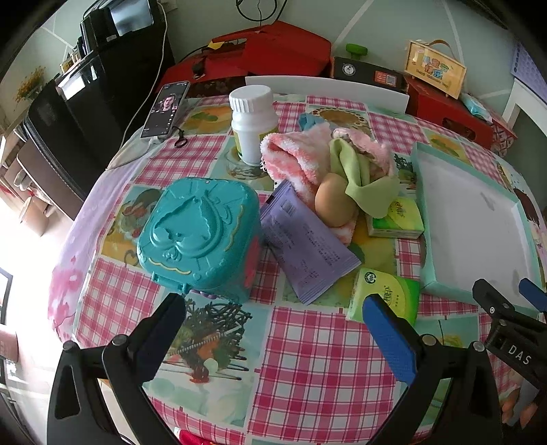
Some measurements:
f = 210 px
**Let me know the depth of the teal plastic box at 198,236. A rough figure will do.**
~5 inches

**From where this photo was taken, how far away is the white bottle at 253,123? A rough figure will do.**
~8 inches

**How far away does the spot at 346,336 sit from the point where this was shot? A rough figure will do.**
~6 inches

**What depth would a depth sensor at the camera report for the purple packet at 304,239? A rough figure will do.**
~7 inches

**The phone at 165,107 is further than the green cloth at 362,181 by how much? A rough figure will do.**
~7 inches

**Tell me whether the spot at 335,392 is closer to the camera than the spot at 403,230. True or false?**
true

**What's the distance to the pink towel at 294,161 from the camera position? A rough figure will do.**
~7 inches

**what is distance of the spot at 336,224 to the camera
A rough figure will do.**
~8 inches

